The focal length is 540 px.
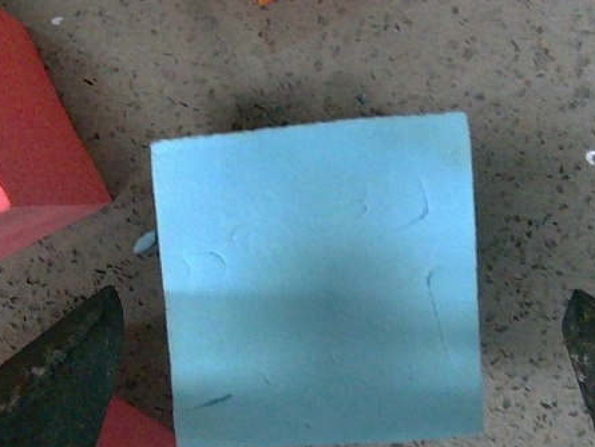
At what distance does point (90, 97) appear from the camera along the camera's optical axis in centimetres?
15.2

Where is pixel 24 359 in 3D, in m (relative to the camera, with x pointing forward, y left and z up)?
(0.077, 0.040, -0.020)

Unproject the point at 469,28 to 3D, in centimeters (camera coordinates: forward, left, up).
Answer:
(15.6, -5.1, 5.7)

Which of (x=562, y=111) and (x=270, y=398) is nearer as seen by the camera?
(x=270, y=398)

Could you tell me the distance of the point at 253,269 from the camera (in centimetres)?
9.5

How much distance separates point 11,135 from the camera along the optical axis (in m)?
0.11

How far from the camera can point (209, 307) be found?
0.10 meters

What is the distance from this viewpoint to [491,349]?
0.16m

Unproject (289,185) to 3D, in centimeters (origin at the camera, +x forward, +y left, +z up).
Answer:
(9.5, 0.1, 0.7)

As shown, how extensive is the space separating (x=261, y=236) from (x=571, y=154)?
0.11 meters

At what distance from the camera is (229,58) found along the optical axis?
15.4cm

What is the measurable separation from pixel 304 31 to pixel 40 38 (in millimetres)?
76

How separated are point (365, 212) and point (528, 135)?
0.283 feet

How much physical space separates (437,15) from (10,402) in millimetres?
144

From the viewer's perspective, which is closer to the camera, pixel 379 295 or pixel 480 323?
pixel 379 295

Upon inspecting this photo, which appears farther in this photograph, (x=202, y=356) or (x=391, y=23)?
(x=391, y=23)

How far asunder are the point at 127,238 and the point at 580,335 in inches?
4.61

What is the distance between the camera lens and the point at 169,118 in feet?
0.50

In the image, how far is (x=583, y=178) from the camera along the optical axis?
0.520 ft

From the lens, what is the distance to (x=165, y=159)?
9.5 cm

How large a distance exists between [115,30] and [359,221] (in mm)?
101
